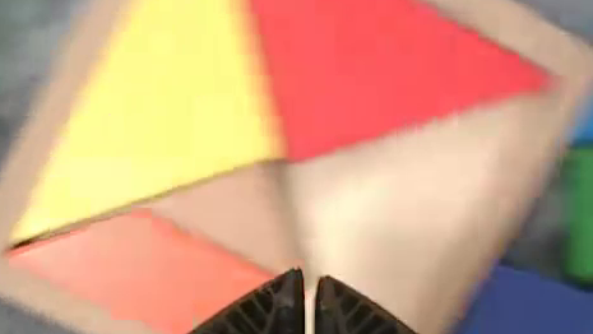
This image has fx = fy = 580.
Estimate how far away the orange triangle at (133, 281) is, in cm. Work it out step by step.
Real span ≈ 2.9 cm
Edge pixels: (116, 318), (163, 219)
Apparent span = √((163 − 116)² + (318 − 219)²) = 110 px
Distance = focal length × real span / apparent span = 580 × 2.9 / 110 = 15.3 cm
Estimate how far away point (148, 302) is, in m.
0.149
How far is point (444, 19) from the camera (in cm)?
14.2
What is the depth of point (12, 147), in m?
0.154
